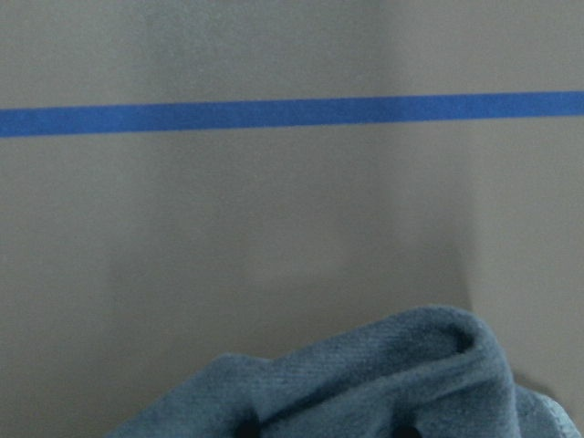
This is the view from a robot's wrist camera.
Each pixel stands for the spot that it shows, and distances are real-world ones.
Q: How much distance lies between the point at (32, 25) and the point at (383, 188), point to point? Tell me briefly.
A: About 146 mm.
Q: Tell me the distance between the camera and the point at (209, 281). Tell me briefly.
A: The camera is 166 mm from the point at (209, 281).
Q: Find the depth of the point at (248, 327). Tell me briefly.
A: Around 169 mm.
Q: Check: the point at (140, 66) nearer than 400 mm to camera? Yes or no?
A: yes
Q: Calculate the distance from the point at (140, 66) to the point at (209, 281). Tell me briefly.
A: Just about 86 mm.
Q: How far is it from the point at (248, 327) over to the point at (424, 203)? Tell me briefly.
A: I get 88 mm.
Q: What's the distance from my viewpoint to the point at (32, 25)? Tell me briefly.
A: It's roughly 154 mm from the lens.
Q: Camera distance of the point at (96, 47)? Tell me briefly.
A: Depth: 157 mm.
